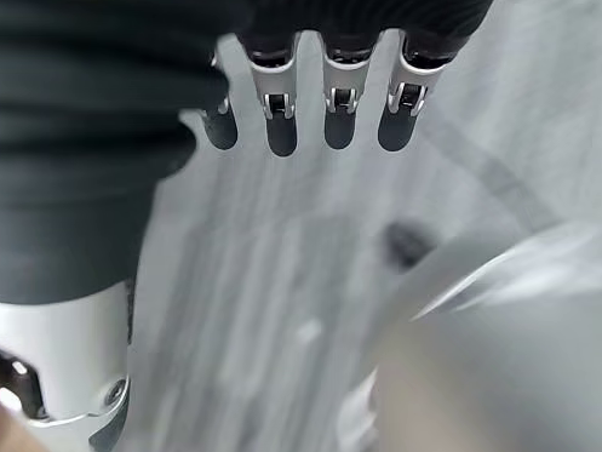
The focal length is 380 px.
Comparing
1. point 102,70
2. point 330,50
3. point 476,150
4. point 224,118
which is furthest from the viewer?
point 476,150

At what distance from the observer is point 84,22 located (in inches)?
1.65

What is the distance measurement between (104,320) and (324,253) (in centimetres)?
57.0

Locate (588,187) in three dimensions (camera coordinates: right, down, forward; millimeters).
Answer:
(418, -56, 609)

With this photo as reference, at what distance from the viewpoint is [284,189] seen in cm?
63.9

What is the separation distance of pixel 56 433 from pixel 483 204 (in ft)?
2.096

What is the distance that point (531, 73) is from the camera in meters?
0.619

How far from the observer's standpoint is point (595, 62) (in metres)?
0.613

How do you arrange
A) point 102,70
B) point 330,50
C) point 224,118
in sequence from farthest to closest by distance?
point 224,118
point 330,50
point 102,70

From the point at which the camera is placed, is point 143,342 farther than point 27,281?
Yes

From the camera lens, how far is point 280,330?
24.98 inches

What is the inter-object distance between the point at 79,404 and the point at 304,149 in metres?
0.589

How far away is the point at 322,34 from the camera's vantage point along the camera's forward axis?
0.316 feet

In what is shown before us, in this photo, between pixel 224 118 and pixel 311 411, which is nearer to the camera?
pixel 224 118

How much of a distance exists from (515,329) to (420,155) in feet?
1.528

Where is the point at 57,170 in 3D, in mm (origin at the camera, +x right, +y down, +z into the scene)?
(-31, -7, 46)

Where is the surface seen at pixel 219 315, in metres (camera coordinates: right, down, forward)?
(-0.141, 0.155, 0.645)

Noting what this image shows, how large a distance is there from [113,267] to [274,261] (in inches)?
22.81

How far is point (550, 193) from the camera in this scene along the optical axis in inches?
24.11

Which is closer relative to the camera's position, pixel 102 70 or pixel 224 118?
pixel 102 70

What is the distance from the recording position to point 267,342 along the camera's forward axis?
636 millimetres

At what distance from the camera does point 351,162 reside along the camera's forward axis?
24.84 inches

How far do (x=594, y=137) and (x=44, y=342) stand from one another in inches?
29.08
